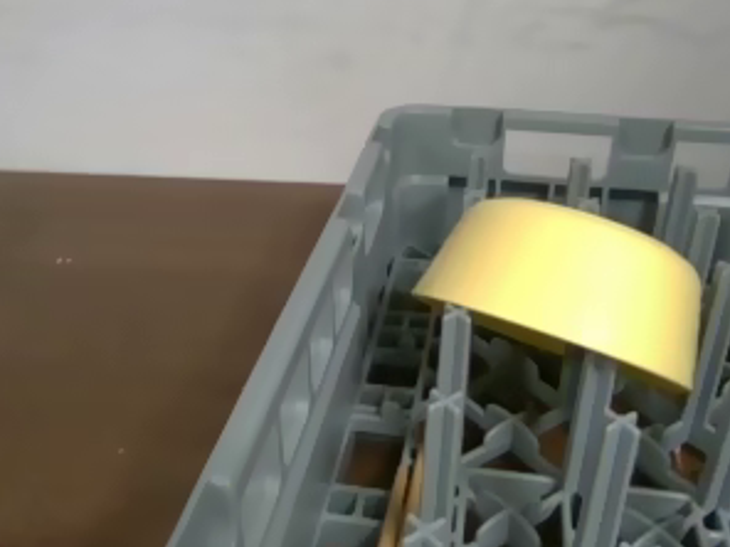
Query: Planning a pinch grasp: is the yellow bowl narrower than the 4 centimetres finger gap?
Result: no
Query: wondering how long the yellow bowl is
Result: approximately 9.8 centimetres
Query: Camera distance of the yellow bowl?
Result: approximately 28.3 centimetres
